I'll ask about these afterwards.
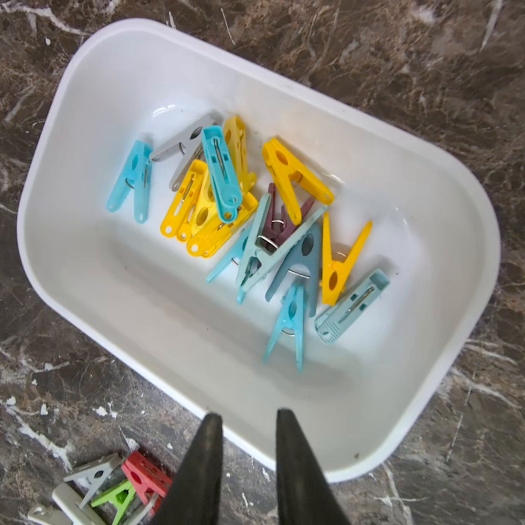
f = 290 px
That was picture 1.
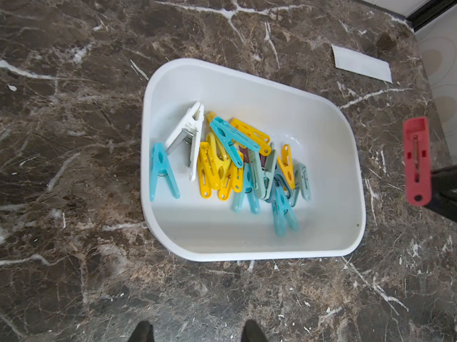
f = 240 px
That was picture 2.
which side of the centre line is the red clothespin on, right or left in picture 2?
Right.
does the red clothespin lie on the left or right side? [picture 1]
Left.
